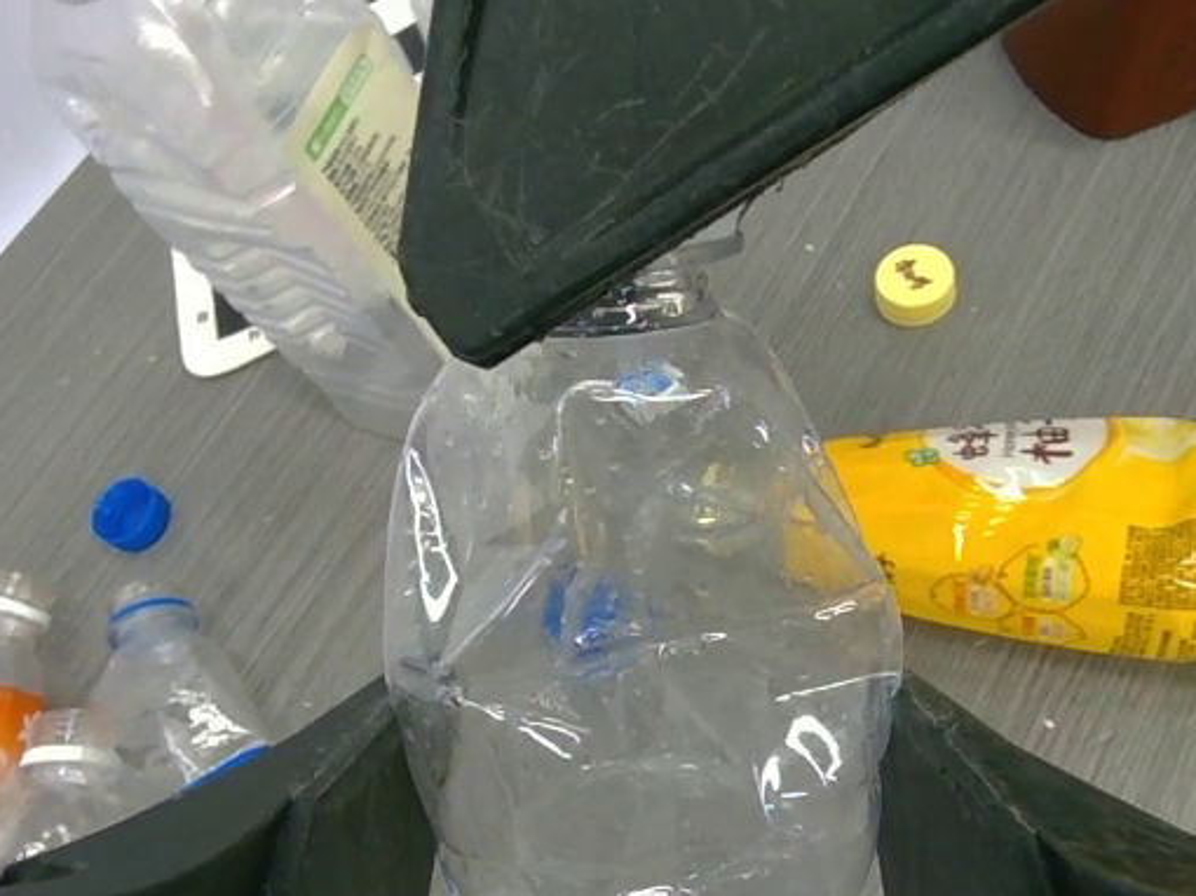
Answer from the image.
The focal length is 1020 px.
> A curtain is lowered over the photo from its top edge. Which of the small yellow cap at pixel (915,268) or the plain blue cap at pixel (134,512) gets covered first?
the small yellow cap
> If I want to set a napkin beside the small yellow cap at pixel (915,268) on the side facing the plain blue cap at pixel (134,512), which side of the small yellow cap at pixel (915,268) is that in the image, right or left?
left
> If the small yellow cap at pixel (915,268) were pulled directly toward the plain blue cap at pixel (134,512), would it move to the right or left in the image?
left
